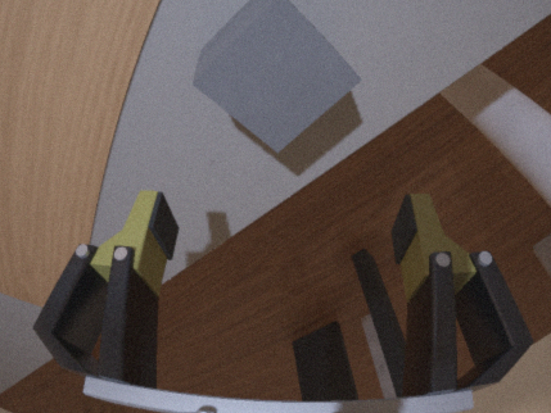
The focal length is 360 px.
Input: Find how much deeper pixel <213, 272> is than the cube seen at <272, 69> in this image. Answer in m.
Output: 1.41 m
Input: Find how much deeper pixel <275, 302> is than pixel <144, 5> in this image. Answer in m.
Output: 1.60 m
Input: Find how much deeper pixel <207, 328> is than pixel <240, 51> in this image. Answer in m.
Output: 1.73 m
